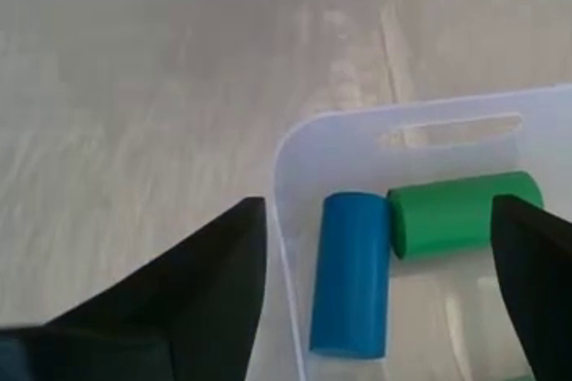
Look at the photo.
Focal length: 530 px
What's the depth to the blue block seen at (x=351, y=283) (inches)?
7.7 inches

To point the jaws dead-on at the blue block seen at (x=351, y=283), how much should they move horizontally and vertically in the tool frame (inches)?
Left by 0.0 inches and down by 2.5 inches

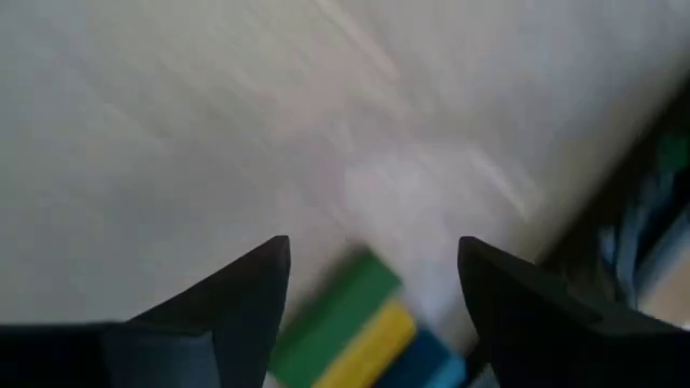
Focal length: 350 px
What's the depth to the green block seen at (x=315, y=338) (inches)?
6.8 inches

To point the jaws dead-on at the yellow block seen at (x=377, y=345), how much should they move horizontally and vertically in the tool frame (inches)?
Right by 0.3 inches and down by 3.3 inches

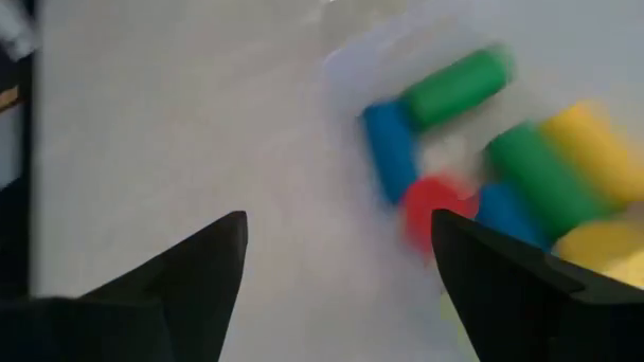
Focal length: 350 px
What's the depth to the yellow block seen at (x=578, y=132) (inches)?
6.9 inches

To point the jaws dead-on at the yellow block seen at (x=578, y=132), how much should they move horizontally and vertically in the tool frame (inches)?
Right by 5.2 inches and up by 0.5 inches

